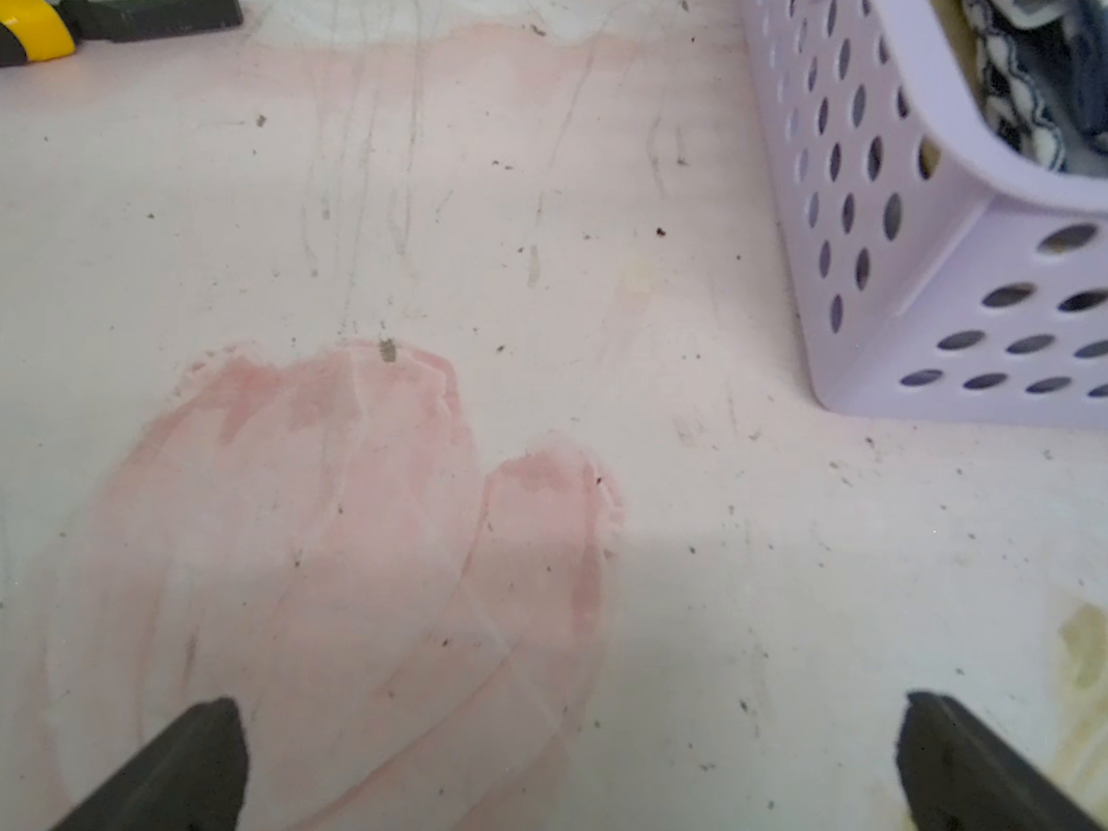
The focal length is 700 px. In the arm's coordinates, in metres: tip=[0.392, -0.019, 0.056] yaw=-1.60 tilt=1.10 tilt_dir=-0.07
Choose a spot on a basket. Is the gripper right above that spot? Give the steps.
Basket: pixel (1002, 289)
Going straight down, the gripper lands at: (561, 778)
Offset right in the picture ≈ 0.079 m
Offset up in the picture ≈ 0.068 m
Picture right, in the arm's axes = (cos(yaw), sin(yaw)) = (cos(-1.60), sin(-1.60)) = (-0.029, -1.000)
Picture up, in the arm's axes = (-sin(yaw), cos(yaw)) = (1.000, -0.029)
Move = offset right × picture right + offset up × picture up = 0.079 × (-0.029, -1.000) + 0.068 × (1.000, -0.029) = (0.066, -0.081) m
Target = tip + move = (0.392, -0.019) + (0.066, -0.081) = (0.458, -0.100) m
Length of the move = √(0.066² + (-0.081)²) = 0.104 m
Lined up (within 0.02 m)? 0.104 ≥ 0.02, so no
